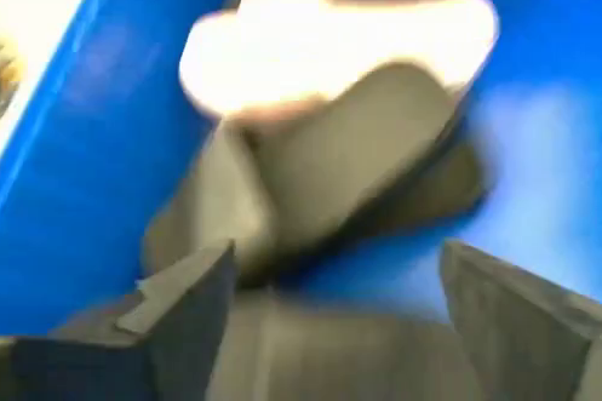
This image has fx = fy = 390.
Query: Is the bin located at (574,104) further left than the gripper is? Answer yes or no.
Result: no
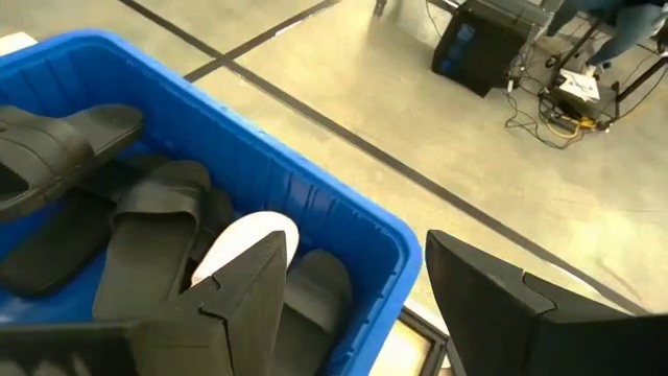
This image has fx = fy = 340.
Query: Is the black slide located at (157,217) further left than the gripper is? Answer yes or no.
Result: yes
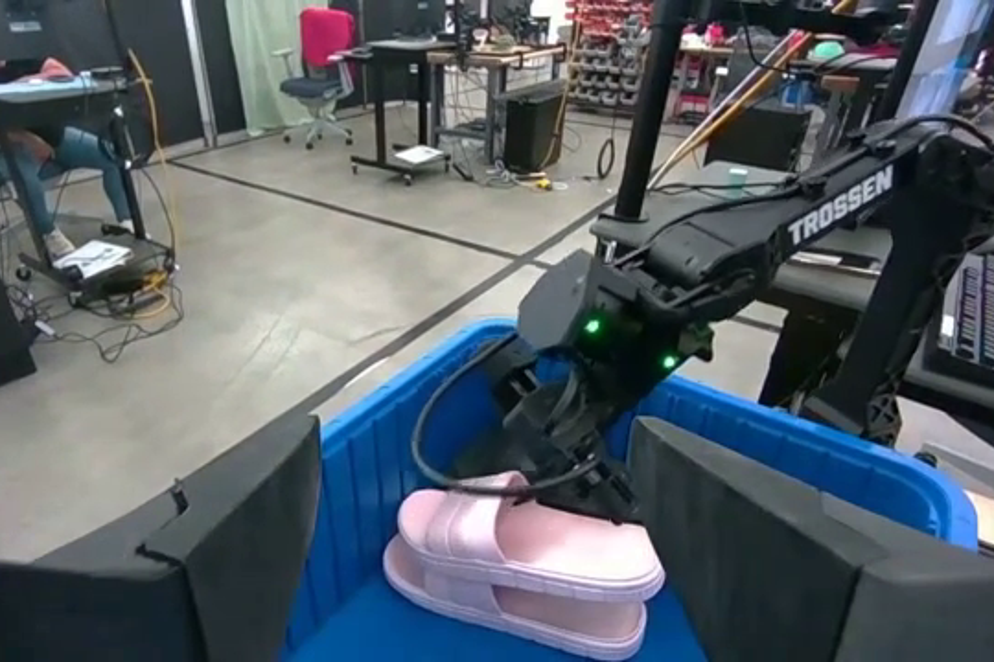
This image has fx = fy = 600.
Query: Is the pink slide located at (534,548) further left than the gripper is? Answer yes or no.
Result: no
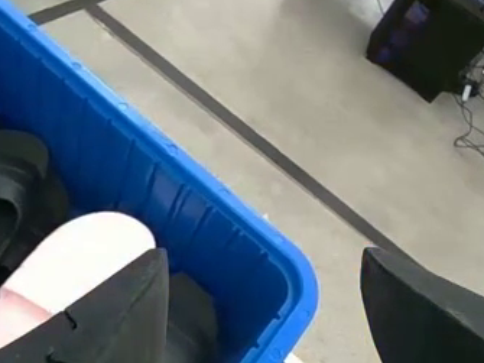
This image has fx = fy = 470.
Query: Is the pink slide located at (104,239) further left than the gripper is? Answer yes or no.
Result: yes
